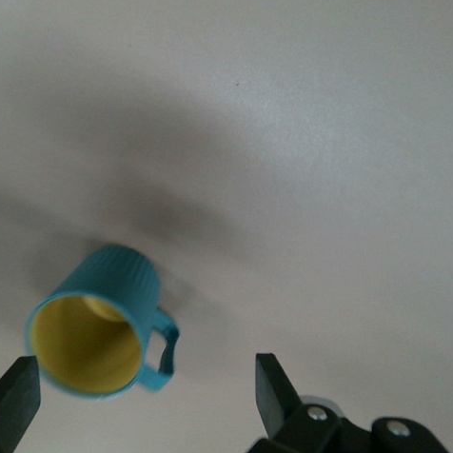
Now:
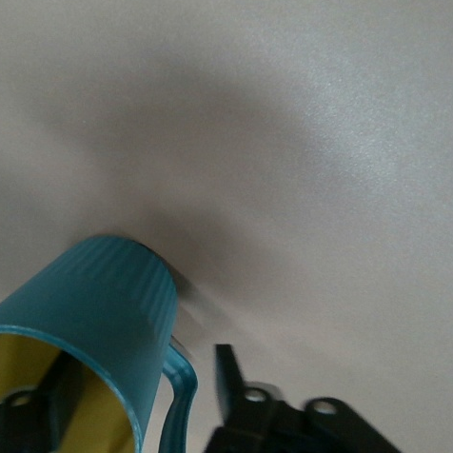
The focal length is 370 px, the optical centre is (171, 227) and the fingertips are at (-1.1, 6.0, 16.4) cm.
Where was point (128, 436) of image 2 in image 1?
[136, 351]
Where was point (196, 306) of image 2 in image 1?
[173, 285]
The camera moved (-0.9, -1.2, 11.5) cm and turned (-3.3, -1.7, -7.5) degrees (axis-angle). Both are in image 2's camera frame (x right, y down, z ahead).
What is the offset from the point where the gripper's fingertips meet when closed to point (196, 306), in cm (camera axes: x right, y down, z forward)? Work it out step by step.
Same point in image 1: (173, 285)
Lens distortion: small
With the camera's turn undone = (173, 285) rotated by (3.3, 1.7, 7.5) degrees = (178, 264)
Disparity in y = 264 - 306 = -42 px
Pixels from centre = 264 - 227 = 37 px
Depth = (focal length * move down - pixels from centre * move ahead) / disparity = (370 * (-1.2) - 37 * 11.5) / (-42) = (-444 - 425.5) / (-42) = -869.5 / (-42) = 20.7 cm
Right of the camera = (x - centre x) * depth / focal length = (196 - 171) * 20.7 / 370 = 1.4 cm
Down from the camera = (y - centre y) * depth / focal length = (306 - 227) * 20.7 / 370 = 4.4 cm
From the fingertips = (right, down, depth) - fingertips = (1.4, 4.4, 20.7) - (-1.1, 6.0, 16.4) = (2.5, -1.6, 4.3) cm
Between the fingers? no
